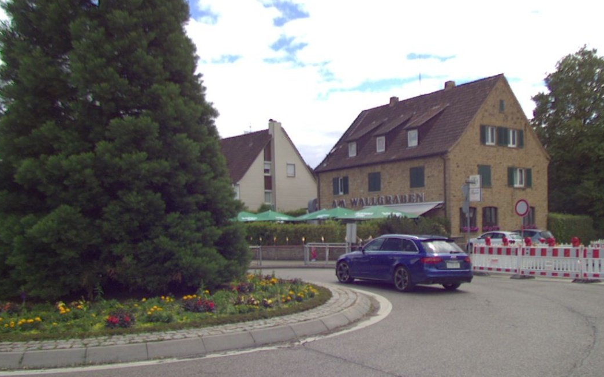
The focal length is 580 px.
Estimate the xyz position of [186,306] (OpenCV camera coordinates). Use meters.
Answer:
(-1.96, 1.94, 9.67)

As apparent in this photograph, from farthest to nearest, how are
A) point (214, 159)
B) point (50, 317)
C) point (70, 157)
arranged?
point (214, 159) → point (70, 157) → point (50, 317)

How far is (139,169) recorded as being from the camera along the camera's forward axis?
1046 cm

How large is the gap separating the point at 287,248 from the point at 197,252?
15384 mm

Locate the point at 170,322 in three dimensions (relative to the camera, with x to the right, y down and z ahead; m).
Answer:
(-2.04, 2.02, 8.85)

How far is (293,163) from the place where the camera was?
58674mm

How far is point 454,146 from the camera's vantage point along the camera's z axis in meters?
37.8

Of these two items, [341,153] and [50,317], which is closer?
[50,317]

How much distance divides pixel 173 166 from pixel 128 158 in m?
1.00

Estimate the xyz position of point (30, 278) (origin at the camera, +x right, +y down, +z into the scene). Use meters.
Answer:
(-4.74, 1.53, 10.09)

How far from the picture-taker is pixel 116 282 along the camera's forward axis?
11974mm

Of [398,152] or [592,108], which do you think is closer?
[398,152]

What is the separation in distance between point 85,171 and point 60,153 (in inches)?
86.6

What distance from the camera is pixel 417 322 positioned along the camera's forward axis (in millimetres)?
9757

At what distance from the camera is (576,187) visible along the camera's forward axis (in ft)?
164

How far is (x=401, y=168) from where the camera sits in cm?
4129

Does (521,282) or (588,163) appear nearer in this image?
(521,282)

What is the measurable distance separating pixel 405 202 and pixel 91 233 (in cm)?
3220

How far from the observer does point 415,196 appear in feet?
131

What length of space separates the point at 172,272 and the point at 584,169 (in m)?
50.2

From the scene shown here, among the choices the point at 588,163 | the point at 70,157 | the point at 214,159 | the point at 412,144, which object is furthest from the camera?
the point at 588,163

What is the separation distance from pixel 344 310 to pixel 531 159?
36.5 meters

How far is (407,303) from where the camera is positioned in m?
12.1
